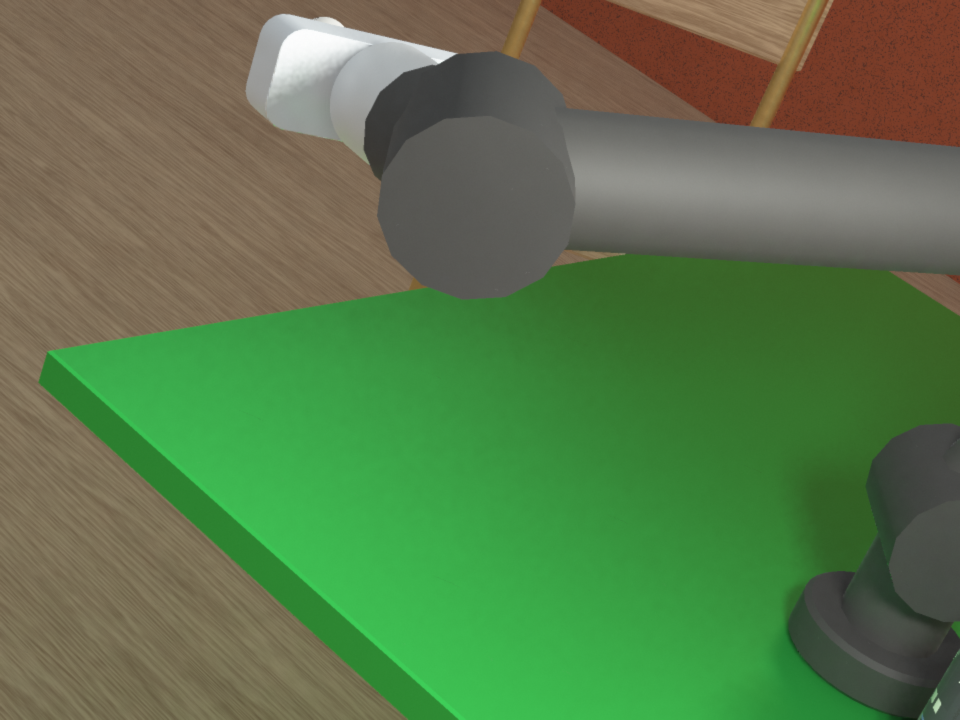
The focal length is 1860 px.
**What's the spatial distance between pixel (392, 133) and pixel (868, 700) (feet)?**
1.9

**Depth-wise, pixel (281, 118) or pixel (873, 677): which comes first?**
pixel (281, 118)

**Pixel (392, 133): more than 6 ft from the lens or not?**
Nope

